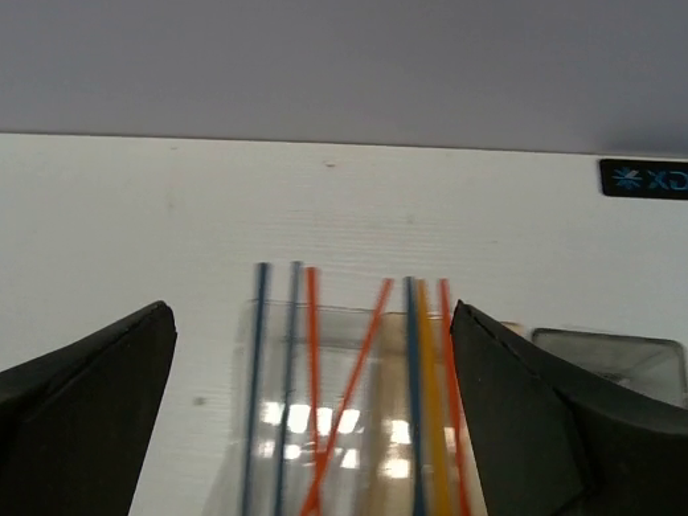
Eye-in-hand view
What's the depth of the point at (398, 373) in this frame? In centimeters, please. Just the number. 30.0
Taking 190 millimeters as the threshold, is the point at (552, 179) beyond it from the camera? yes
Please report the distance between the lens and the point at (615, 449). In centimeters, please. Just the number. 6.4
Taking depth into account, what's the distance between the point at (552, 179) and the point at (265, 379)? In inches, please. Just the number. 10.3
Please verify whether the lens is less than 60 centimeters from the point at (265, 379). yes
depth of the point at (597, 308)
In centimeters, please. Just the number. 35.5
